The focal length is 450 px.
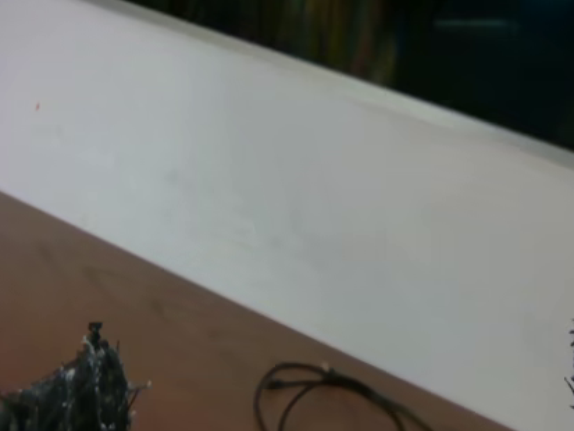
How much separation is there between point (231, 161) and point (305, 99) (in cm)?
14.6

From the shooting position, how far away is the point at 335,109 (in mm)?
623

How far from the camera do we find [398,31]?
1.999 ft

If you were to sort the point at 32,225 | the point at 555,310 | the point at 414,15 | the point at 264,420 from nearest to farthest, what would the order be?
the point at 264,420 → the point at 555,310 → the point at 414,15 → the point at 32,225

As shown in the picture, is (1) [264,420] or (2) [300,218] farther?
(2) [300,218]

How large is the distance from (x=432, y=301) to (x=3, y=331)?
0.498m

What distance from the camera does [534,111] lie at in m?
0.554

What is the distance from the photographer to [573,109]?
1.762ft

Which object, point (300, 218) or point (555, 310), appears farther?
point (300, 218)

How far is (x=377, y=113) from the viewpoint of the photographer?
603mm

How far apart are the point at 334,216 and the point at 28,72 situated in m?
0.581

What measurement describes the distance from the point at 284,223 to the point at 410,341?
0.247 m

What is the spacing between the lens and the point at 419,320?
0.611 meters

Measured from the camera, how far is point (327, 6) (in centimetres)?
64.2

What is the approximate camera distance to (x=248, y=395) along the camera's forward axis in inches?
19.55

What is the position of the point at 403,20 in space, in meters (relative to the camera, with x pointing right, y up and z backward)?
(0.161, 0.269, -0.605)

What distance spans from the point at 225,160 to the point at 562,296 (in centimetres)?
50.4

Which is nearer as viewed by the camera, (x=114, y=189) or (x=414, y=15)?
(x=414, y=15)

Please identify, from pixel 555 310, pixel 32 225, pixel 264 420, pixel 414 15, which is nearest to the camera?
pixel 264 420

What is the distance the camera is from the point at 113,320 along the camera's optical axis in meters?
0.564

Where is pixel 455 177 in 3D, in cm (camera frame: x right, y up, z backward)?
(22.3, 5.1, -57.5)

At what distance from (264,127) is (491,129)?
0.314m

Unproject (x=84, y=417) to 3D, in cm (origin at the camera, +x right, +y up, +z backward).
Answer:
(-3.7, -3.7, -8.7)
